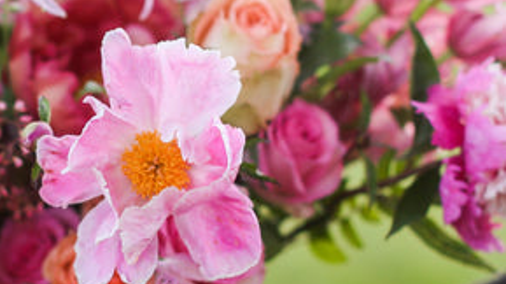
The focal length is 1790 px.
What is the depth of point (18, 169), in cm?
114.7
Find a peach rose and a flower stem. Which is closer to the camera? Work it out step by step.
Peach rose: at (253, 48), depth ≈ 110.3 cm
Flower stem: at (354, 195), depth ≈ 122.1 cm
Compare the depths: 110.3 < 122.1
Answer: peach rose
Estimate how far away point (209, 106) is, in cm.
94.7
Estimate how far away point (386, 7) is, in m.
1.238
